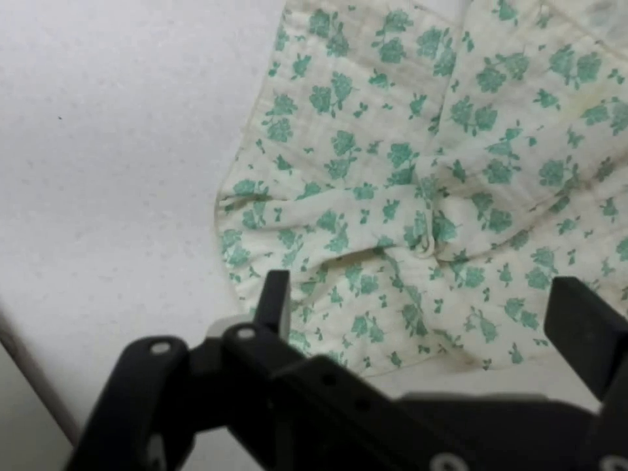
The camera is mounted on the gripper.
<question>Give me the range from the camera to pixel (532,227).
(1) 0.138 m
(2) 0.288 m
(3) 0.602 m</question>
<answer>2</answer>
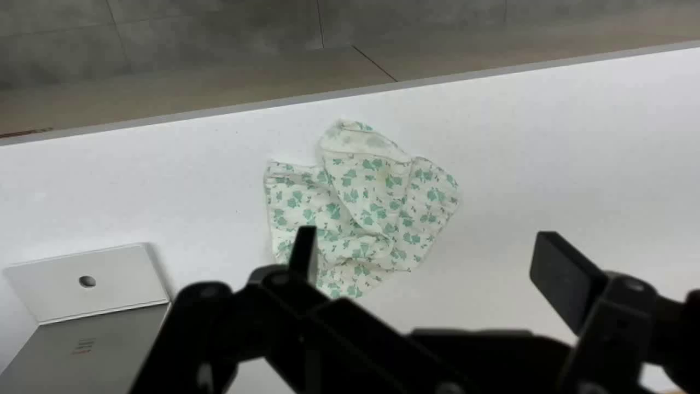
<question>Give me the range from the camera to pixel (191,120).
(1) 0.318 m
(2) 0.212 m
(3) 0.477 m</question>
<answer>3</answer>
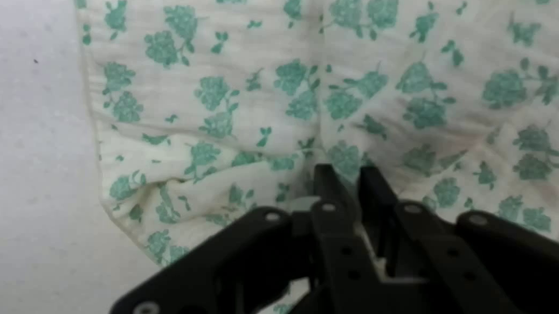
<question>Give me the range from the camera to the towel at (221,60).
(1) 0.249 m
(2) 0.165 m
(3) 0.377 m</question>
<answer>2</answer>
